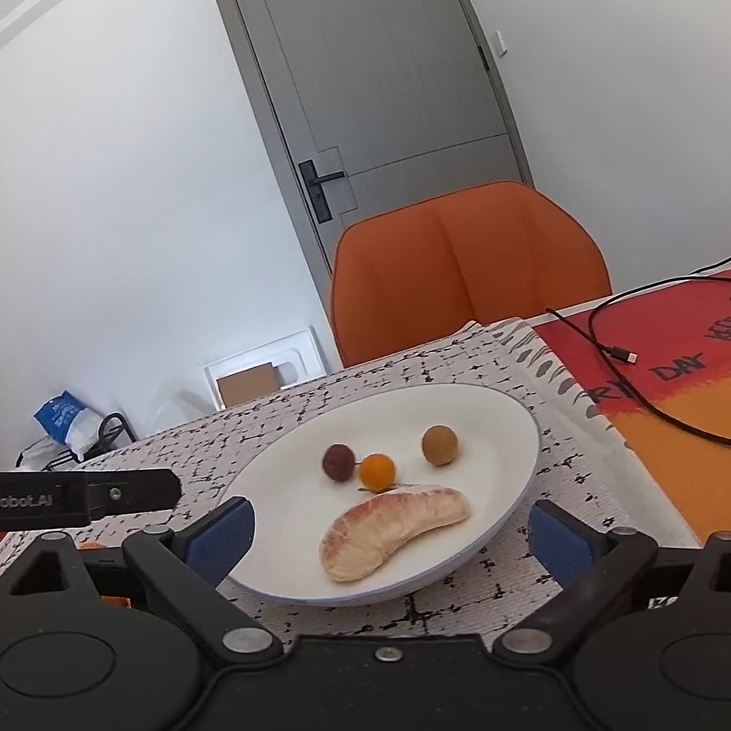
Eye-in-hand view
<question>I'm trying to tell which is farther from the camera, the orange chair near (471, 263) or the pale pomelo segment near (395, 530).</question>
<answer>orange chair</answer>
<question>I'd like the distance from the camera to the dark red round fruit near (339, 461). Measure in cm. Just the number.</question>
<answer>32.3</answer>
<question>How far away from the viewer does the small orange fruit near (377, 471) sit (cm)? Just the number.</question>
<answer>30.1</answer>
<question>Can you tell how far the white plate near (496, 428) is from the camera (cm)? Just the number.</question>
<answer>29.7</answer>
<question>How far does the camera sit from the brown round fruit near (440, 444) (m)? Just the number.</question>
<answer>0.308</answer>
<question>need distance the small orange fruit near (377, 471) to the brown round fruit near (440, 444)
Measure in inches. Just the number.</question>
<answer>1.8</answer>
